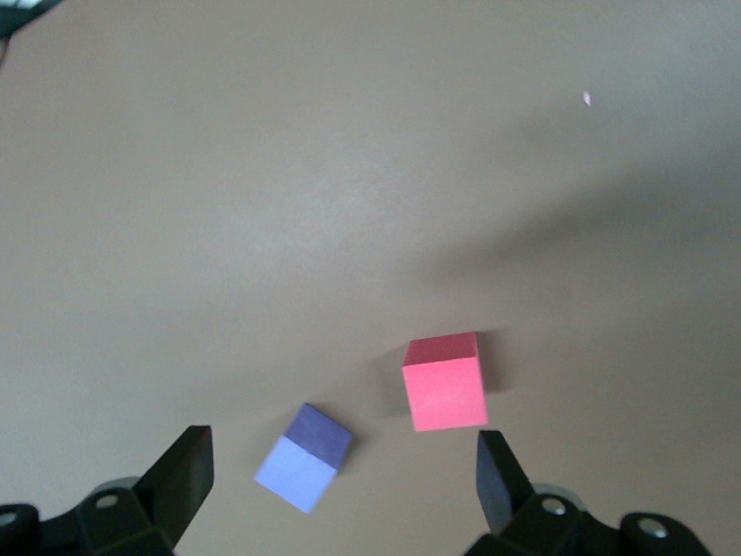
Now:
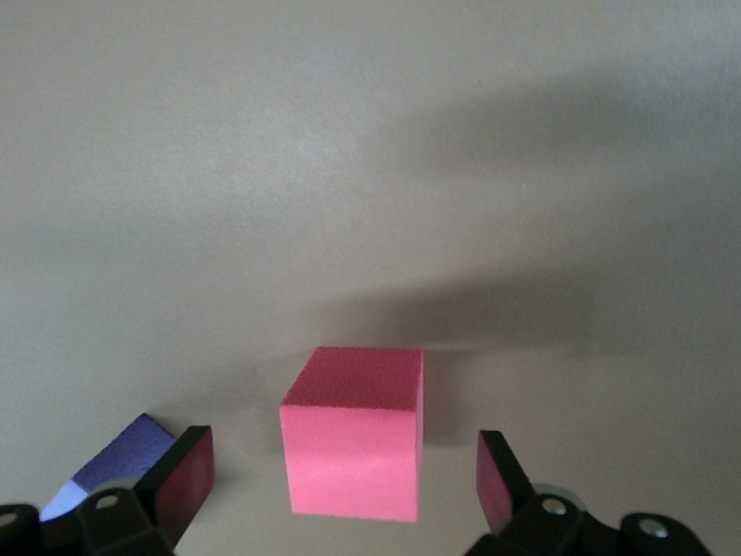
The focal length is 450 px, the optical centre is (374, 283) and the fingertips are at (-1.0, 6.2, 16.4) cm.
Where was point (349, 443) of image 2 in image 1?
[443, 381]
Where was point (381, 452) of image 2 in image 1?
[461, 383]
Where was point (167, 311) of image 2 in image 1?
[317, 333]
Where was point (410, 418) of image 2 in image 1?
[474, 361]
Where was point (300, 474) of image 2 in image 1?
[418, 405]
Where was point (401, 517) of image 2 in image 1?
[478, 422]
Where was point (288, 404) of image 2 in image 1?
[407, 365]
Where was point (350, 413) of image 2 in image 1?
[441, 364]
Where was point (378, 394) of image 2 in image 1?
[454, 353]
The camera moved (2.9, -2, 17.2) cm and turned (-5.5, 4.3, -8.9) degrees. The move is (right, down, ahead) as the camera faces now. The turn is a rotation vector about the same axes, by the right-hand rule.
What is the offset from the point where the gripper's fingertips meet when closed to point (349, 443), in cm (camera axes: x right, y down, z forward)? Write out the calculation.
In image 1: (443, 381)
Lens distortion: small
With the camera's turn undone = (443, 381) rotated by (5.5, -4.3, 8.9) degrees = (396, 343)
Shift in y = 343 − 443 = -100 px
Pixels from centre = 343 − 283 = 60 px
Depth = (focal length × move down − pixels from centre × move ahead) ÷ shift = (450 × (-2) − 60 × 17.2) ÷ (-100) = (-900 − 1032) ÷ (-100) = -1932 ÷ (-100) = 19.3 cm
Right of the camera = (x − centre x) × depth ÷ focal length = (349 − 374) × 19.3 ÷ 450 = -1.1 cm
Down from the camera = (y − centre y) × depth ÷ focal length = (443 − 283) × 19.3 ÷ 450 = 6.9 cm
Offset = (right, down, depth) − fingertips = (-1.1, 6.9, 19.3) − (-1.0, 6.2, 16.4) = (-0.1, 0.7, 2.9) cm
Between the fingers? no
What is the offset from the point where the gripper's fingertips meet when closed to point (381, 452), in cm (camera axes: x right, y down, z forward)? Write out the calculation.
In image 1: (461, 383)
Lens distortion: small
With the camera's turn undone = (461, 383) rotated by (5.5, -4.3, 8.9) degrees = (413, 347)
Shift in y = 347 − 452 = -105 px
Pixels from centre = 347 − 283 = 64 px
Depth = (focal length × move down − pixels from centre × move ahead) ÷ shift = (450 × (-2) − 64 × 17.2) ÷ (-105) = (-900 − 1100.8) ÷ (-105) = -2000.8 ÷ (-105) = 19.1 cm
Right of the camera = (x − centre x) × depth ÷ focal length = (381 − 374) × 19.1 ÷ 450 = 0.3 cm
Down from the camera = (y − centre y) × depth ÷ focal length = (452 − 283) × 19.1 ÷ 450 = 7.2 cm
Offset = (right, down, depth) − fingertips = (0.3, 7.2, 19.1) − (-1.0, 6.2, 16.4) = (1.3, 1.0, 2.7) cm
Between the fingers? no
